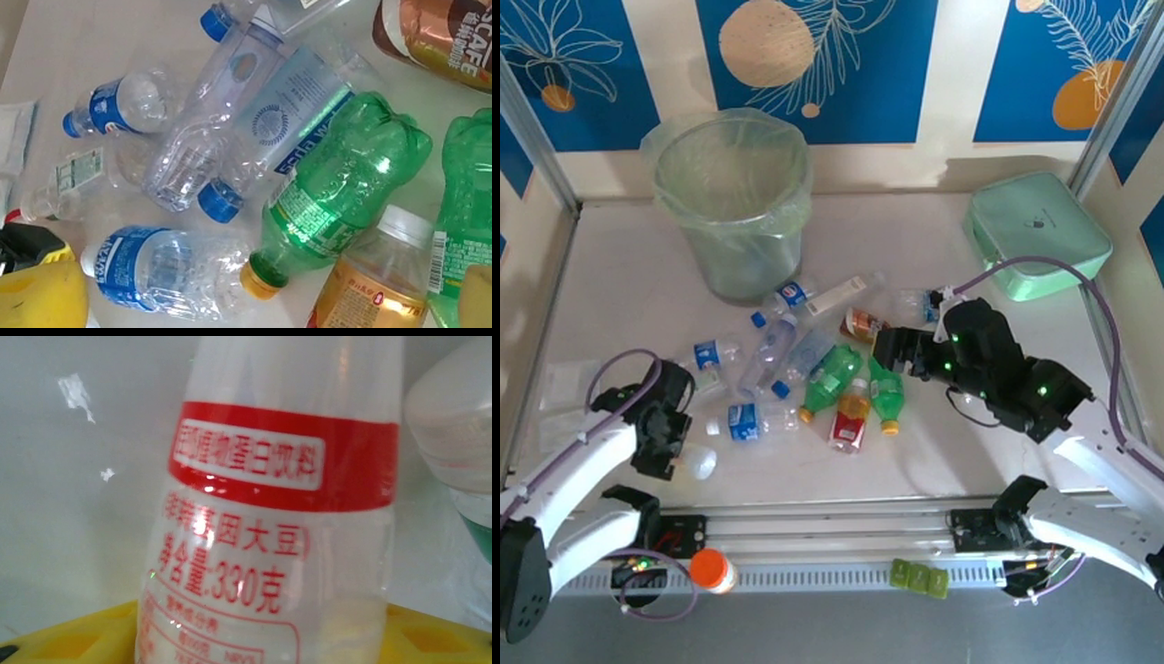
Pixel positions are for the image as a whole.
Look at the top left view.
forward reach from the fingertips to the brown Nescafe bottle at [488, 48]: 7.3 inches
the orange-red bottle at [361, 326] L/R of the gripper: right
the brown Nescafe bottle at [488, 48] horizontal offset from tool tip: right by 4.7 inches
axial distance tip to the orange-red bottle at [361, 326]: 4.3 inches
